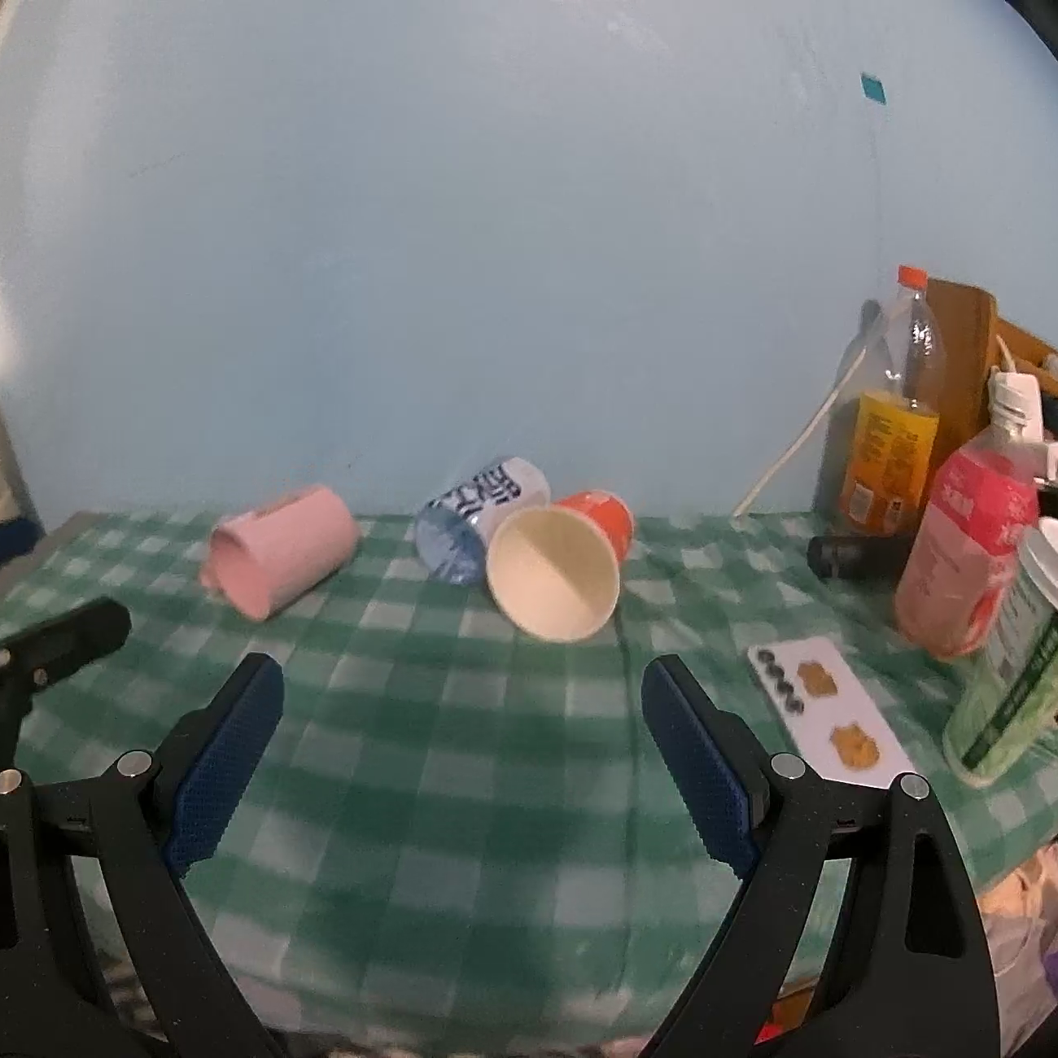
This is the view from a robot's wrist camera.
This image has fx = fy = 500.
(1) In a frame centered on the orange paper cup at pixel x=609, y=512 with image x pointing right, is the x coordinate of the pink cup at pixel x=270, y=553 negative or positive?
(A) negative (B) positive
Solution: (A)
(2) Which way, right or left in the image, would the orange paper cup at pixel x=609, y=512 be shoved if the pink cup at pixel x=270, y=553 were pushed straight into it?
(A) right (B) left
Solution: (A)
